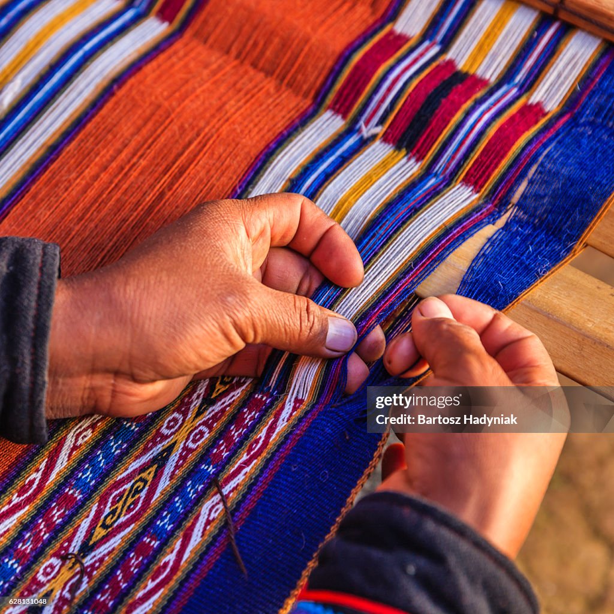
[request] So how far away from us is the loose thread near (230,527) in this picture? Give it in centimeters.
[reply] 36.9 centimeters
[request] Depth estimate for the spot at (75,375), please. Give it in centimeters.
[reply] 35.6 centimeters
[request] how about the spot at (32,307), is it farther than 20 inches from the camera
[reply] no
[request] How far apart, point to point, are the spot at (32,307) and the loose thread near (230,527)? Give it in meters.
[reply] 0.120 meters
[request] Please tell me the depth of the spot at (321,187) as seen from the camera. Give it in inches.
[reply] 17.4 inches
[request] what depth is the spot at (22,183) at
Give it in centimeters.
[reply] 44.9 centimeters
